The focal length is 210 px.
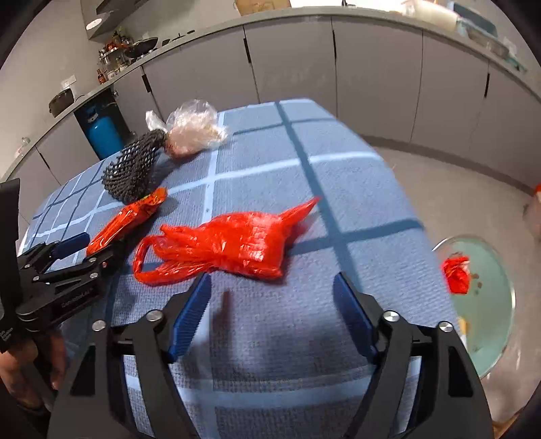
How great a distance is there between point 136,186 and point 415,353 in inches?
11.64

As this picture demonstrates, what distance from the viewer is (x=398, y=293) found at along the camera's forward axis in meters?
0.116

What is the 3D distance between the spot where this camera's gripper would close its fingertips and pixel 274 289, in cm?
1.4

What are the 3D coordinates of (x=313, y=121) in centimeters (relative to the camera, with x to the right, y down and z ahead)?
(6.5, -15.2, 28.5)

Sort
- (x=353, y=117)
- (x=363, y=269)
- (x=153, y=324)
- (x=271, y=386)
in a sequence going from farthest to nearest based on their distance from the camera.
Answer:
(x=353, y=117), (x=363, y=269), (x=271, y=386), (x=153, y=324)

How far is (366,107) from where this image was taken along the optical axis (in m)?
0.869

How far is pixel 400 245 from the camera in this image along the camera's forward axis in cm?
13.8

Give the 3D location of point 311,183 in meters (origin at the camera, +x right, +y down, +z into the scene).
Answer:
(0.039, -0.038, 0.197)

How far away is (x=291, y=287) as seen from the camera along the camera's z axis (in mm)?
138

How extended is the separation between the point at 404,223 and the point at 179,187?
241 mm

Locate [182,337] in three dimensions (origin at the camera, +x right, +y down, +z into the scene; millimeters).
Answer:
(-37, 48, 72)

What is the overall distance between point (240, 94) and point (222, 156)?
101.3 centimetres

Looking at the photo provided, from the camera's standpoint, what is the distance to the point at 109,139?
131.7 centimetres

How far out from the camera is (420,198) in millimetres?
779

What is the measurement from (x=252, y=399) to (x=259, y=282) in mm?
82

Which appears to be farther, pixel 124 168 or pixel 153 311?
pixel 124 168

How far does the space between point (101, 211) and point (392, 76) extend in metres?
1.150

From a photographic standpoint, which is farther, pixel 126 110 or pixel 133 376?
pixel 126 110

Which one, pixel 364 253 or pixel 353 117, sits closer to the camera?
pixel 364 253

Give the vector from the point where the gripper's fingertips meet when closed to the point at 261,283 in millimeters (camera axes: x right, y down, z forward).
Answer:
(-7, 7, 14)

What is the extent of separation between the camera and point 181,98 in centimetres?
112.5

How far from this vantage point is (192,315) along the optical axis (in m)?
0.088

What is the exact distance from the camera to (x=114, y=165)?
237mm

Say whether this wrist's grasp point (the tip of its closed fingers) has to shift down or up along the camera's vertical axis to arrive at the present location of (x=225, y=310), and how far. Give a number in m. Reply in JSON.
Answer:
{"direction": "down", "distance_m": 0.025}

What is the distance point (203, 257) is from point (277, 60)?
1068 mm

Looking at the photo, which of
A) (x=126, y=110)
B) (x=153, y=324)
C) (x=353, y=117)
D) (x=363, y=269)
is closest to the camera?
(x=153, y=324)

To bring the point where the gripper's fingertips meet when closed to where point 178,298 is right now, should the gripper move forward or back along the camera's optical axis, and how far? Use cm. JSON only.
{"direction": "back", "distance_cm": 4.1}
